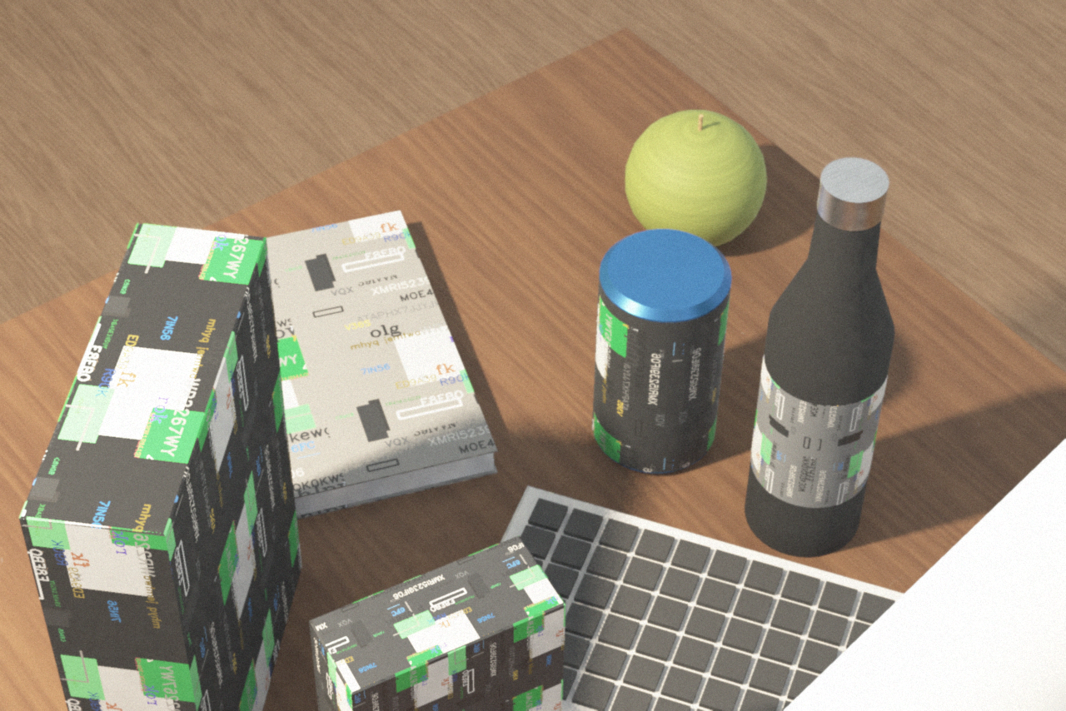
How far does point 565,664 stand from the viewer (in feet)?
3.388

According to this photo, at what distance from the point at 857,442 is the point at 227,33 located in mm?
1811

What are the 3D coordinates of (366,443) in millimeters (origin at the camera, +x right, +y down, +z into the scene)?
(-87, 46, 1125)

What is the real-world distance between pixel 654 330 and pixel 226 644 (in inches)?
10.43

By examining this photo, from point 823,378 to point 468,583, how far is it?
22.6 centimetres

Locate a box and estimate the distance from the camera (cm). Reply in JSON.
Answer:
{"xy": [171, 487], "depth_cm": 82.5}

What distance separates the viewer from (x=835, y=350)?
3.259 ft

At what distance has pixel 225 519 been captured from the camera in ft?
2.973

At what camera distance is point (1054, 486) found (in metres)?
0.465

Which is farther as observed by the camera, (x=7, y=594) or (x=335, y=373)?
(x=335, y=373)

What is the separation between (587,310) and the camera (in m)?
1.220

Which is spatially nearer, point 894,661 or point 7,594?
point 894,661

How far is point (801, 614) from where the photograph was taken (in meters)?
1.052

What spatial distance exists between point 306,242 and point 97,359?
0.367 metres

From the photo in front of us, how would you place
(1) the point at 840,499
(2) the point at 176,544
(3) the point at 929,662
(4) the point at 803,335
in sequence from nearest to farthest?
1. (3) the point at 929,662
2. (2) the point at 176,544
3. (4) the point at 803,335
4. (1) the point at 840,499

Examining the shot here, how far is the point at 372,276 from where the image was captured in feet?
3.973

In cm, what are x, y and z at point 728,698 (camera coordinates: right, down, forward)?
(9.2, 16.3, 101.7)

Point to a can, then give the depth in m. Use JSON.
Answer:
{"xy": [660, 349], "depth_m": 1.063}

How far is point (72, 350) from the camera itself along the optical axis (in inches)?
47.01
